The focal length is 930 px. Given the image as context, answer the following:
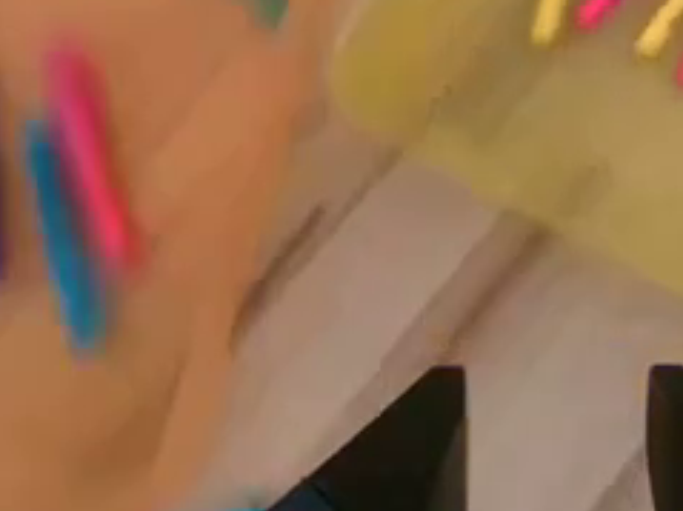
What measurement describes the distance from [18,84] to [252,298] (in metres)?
0.117

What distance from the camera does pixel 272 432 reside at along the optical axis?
0.344 meters

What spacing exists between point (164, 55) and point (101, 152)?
4.3 centimetres

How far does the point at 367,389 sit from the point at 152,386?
0.077m

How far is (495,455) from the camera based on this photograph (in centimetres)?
33.3

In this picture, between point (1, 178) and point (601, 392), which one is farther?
point (1, 178)

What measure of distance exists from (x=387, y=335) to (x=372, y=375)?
0.61 inches

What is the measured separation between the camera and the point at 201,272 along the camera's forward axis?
1.142 feet

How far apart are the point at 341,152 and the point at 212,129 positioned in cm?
4.8

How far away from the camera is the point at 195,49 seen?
353 millimetres

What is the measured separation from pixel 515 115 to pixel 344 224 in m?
0.075

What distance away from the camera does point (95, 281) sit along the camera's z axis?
13.86 inches

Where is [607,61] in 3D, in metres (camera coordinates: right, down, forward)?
(0.099, -0.072, 0.333)

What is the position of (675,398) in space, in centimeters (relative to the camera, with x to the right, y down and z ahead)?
(3.4, 1.5, 9.0)

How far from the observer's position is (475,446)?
33.4cm

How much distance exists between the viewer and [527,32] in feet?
1.107

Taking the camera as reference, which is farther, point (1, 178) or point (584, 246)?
point (1, 178)

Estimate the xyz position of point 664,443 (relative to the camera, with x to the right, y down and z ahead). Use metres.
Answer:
(0.034, 0.020, 0.093)

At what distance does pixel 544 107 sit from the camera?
0.336 meters

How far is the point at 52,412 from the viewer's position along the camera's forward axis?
353 mm
